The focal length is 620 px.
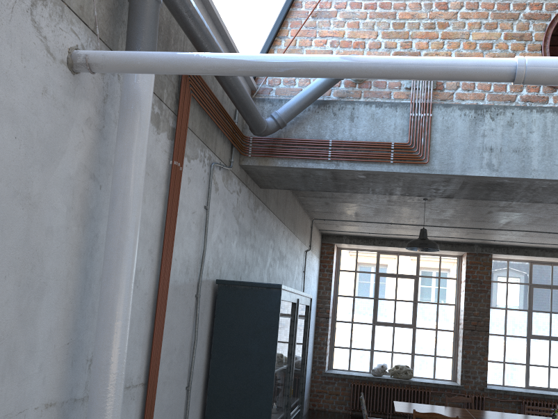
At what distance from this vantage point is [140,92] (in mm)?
2948

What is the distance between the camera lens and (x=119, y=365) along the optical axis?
108 inches

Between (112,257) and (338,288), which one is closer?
(112,257)

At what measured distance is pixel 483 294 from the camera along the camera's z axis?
1330 centimetres

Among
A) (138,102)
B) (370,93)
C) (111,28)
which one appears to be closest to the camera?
(138,102)

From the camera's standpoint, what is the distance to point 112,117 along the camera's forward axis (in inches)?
126

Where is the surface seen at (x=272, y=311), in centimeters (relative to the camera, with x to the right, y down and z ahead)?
(-5, 84, 508)

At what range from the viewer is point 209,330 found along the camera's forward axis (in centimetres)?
521

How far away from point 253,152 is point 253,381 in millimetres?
2133

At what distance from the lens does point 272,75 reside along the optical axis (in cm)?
263

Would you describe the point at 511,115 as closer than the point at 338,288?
Yes

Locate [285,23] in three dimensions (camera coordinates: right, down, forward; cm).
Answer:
(6, -185, 621)

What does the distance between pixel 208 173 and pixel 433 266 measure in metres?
10.4

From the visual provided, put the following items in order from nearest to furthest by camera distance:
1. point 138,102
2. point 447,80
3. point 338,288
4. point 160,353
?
point 447,80, point 138,102, point 160,353, point 338,288

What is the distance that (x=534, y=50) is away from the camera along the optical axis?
18.9ft

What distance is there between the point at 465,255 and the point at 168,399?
34.9 feet

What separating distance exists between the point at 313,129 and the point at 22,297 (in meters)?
3.81

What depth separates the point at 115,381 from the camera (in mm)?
2735

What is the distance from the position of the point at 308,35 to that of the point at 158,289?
3343 mm

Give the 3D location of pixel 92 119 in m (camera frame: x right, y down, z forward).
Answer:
(-0.90, -0.43, 2.99)

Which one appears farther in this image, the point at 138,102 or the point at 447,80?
the point at 138,102

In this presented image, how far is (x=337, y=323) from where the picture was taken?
14458mm

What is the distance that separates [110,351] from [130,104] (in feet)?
3.75
